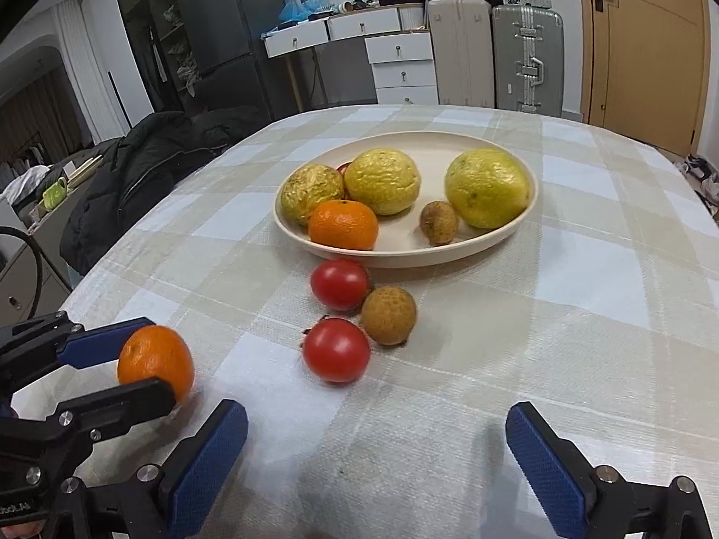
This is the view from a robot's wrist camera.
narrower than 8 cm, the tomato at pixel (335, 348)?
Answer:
yep
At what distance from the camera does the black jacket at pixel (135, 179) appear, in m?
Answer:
0.554
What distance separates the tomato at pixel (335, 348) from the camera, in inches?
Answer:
5.6
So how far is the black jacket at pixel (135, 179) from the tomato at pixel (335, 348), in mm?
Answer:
768
